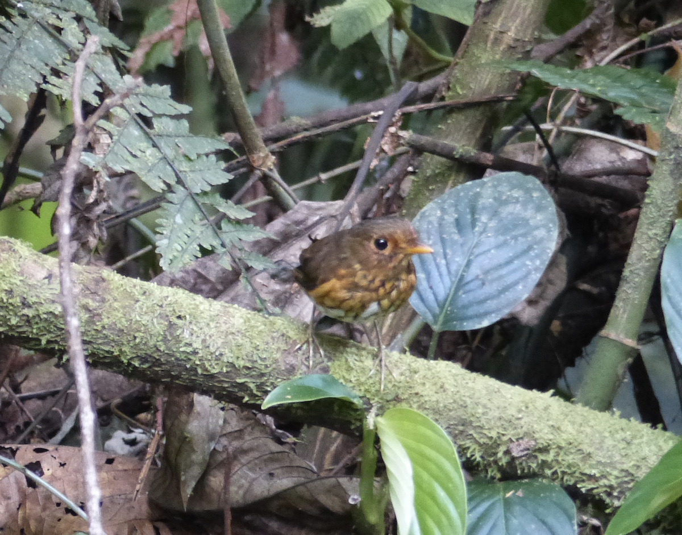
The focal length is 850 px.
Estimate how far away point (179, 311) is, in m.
0.33
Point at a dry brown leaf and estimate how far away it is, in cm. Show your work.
Location: (245, 466)
Edges: (166, 447), (348, 498)
Apparent size = sqrt((348 - 166)**2 + (498 - 447)**2) = 189 px
Real size ~ 8.0 cm
Distance = focal length * real size / apparent size = 850 * 8.0 / 189 = 36.0 cm
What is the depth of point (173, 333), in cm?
32.5
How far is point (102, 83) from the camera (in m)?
0.38
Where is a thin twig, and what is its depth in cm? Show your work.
Location: (520, 167)
Edges: (402, 135), (641, 200)
Apparent size = sqrt((641 - 402)**2 + (200 - 135)**2) = 248 px
Real size ~ 13.4 cm
Distance = focal length * real size / apparent size = 850 * 13.4 / 248 = 45.9 cm
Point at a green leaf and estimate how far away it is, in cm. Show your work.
Location: (612, 88)
Edges: (504, 63), (671, 103)
Apparent size = sqrt((671 - 504)**2 + (103 - 63)**2) = 172 px
Real size ~ 8.0 cm
Distance = focal length * real size / apparent size = 850 * 8.0 / 172 = 39.5 cm
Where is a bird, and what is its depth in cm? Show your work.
Location: (361, 273)
Edges: (310, 326), (413, 229)
Apparent size = sqrt((413 - 310)**2 + (326 - 229)**2) = 141 px
Real size ~ 6.2 cm
Distance = focal length * real size / apparent size = 850 * 6.2 / 141 = 37.4 cm
